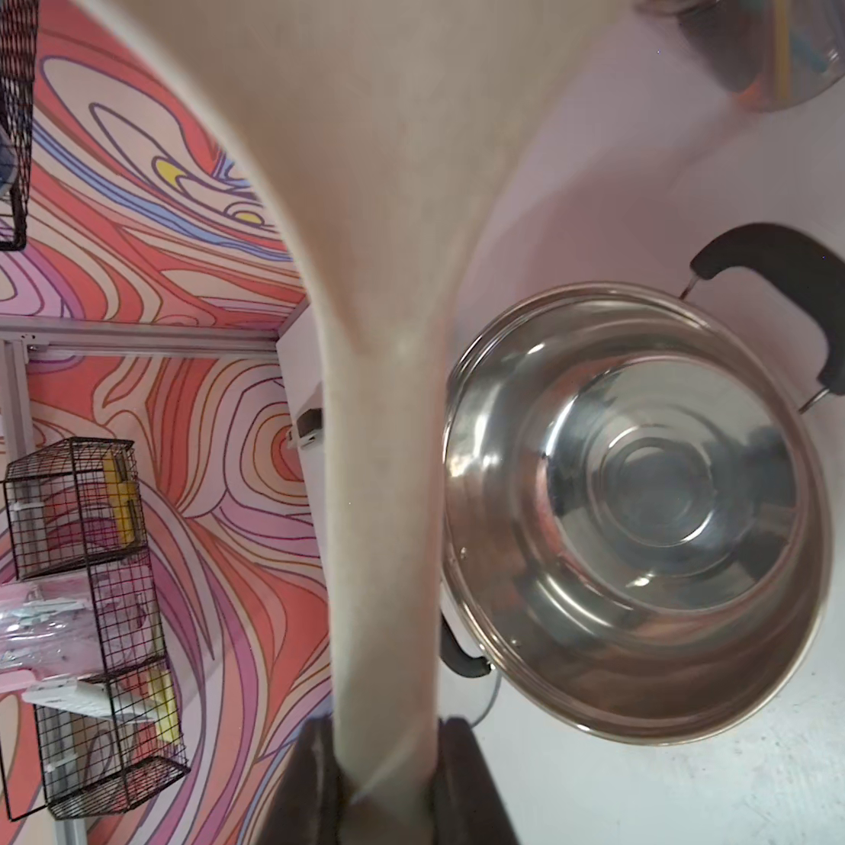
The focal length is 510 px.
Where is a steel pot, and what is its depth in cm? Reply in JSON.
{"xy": [637, 551], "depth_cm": 41.7}
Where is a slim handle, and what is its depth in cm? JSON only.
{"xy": [810, 274], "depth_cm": 21.4}
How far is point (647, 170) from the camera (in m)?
0.378
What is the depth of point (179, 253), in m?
0.659
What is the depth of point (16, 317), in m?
0.670
